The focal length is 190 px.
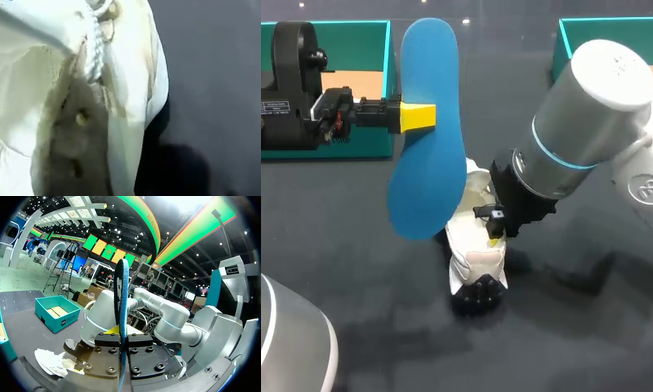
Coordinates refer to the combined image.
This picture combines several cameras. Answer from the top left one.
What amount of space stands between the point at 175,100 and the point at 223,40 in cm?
10.5

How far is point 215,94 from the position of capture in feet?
0.677

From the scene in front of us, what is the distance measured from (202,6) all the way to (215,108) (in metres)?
0.145

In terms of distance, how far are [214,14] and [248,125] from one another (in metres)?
0.153

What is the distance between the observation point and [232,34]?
220mm

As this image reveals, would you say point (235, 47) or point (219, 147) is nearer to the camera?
point (219, 147)

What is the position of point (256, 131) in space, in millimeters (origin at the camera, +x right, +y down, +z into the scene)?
(148, 32, 186)

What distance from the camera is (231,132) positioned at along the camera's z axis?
0.630ft

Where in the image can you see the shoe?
(27,127)

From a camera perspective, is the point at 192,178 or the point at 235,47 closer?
the point at 192,178

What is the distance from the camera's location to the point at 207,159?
0.624 feet

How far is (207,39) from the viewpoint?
0.739ft

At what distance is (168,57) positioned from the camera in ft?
0.748

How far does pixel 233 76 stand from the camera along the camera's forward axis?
0.207m

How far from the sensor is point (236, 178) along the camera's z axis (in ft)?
0.581

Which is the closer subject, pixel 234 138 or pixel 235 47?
pixel 234 138

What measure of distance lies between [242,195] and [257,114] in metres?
0.094

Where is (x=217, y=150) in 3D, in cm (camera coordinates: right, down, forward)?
(9.6, 5.4, 19.1)
